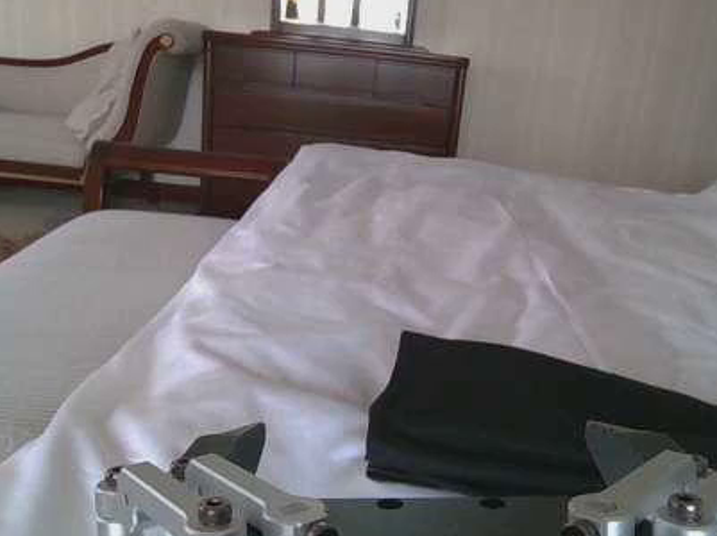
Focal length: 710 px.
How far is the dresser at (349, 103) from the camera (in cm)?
315.5
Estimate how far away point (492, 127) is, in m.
3.663
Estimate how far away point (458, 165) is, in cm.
161.6
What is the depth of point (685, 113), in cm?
366.9
